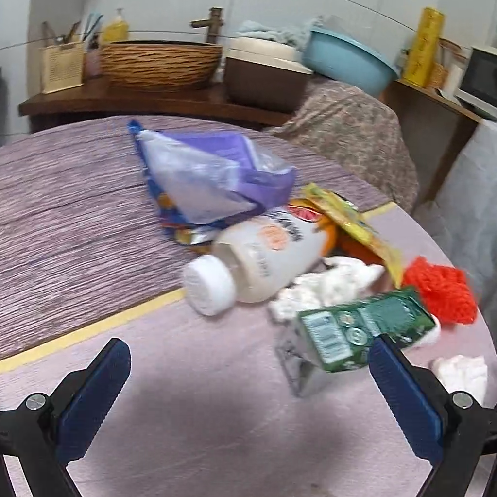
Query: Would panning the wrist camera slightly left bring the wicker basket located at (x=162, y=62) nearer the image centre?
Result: yes
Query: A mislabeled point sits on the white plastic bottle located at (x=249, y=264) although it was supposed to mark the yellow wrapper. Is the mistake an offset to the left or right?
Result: left
